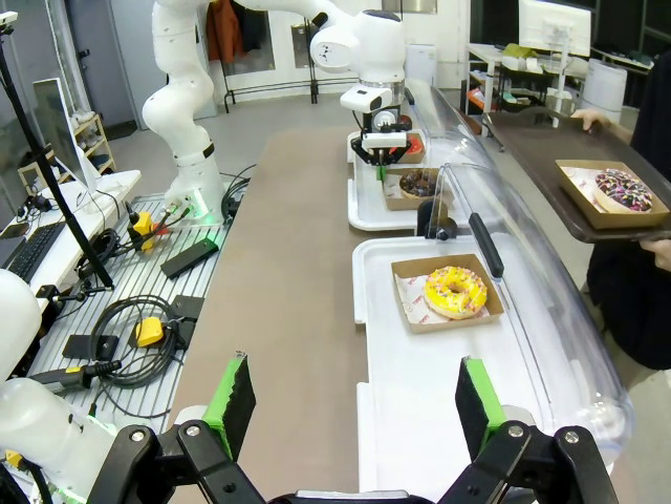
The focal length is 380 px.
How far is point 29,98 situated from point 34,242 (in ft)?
7.424

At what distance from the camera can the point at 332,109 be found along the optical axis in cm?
349.8

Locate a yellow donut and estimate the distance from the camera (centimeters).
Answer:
(456, 291), 54.3 centimeters

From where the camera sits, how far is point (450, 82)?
400.1cm

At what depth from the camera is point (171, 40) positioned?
72.9cm

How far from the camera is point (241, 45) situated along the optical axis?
11.596 ft

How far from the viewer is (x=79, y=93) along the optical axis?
301.4cm

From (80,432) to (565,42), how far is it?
144.23 inches

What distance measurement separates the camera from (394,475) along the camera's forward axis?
0.374 meters

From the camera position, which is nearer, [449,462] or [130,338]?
[449,462]

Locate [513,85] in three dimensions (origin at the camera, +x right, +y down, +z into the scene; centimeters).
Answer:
(147.8, -146.6, 270.6)

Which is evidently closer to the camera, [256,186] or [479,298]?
[479,298]

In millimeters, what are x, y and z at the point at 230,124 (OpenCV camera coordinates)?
(-1039, -1334, 3457)

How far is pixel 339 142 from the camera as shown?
3.384 feet

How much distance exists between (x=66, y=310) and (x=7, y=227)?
623 millimetres

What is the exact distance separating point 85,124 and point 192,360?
305.7 centimetres

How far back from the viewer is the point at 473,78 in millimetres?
3105

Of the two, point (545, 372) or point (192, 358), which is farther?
point (192, 358)
